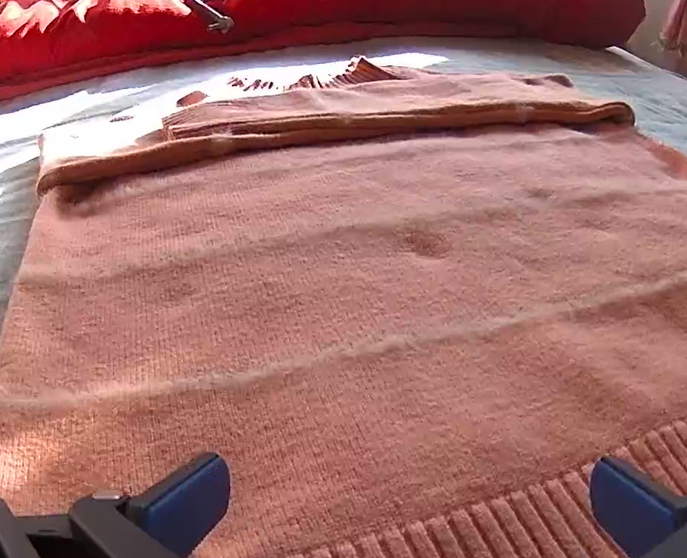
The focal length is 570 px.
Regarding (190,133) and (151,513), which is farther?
(190,133)

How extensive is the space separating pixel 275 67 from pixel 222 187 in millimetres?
371

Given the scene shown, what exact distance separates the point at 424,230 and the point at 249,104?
0.23m

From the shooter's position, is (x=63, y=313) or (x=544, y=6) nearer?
(x=63, y=313)

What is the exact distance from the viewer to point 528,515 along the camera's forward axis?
15.1cm

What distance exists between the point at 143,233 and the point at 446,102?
0.26m

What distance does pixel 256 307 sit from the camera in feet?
0.78

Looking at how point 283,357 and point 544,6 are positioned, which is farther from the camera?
point 544,6

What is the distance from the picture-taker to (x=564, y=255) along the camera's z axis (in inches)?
10.79

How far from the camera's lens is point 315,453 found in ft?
0.57

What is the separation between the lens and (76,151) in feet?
1.30

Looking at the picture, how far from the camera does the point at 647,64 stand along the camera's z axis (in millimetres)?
847

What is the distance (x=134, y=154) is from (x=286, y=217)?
0.14 metres

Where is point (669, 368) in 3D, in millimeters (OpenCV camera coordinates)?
(130, 35, 201)

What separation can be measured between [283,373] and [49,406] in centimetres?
9.0

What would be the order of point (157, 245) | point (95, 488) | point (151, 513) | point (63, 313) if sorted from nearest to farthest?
point (151, 513)
point (95, 488)
point (63, 313)
point (157, 245)

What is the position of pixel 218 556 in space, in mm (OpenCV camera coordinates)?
(-36, 75, 142)

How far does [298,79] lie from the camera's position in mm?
540

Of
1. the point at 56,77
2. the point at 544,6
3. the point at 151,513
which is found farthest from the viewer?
the point at 544,6

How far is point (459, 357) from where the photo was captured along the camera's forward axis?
0.694 ft

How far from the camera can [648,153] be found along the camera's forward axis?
0.40 meters

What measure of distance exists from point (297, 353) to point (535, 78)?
45.9cm

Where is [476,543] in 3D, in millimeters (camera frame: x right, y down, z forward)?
(36, 74, 145)
